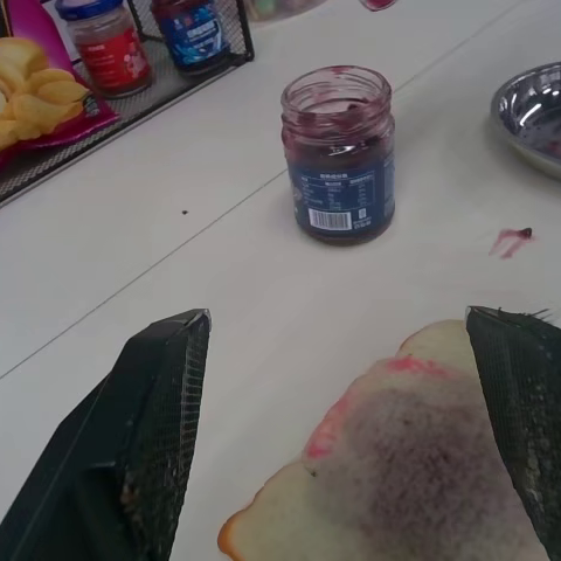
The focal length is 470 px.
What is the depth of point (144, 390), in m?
0.07
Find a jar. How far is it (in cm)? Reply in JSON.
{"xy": [339, 123], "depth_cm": 21.1}
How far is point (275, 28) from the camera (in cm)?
51.5
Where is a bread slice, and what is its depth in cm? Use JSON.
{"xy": [399, 478], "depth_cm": 16.2}
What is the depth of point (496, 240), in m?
0.25
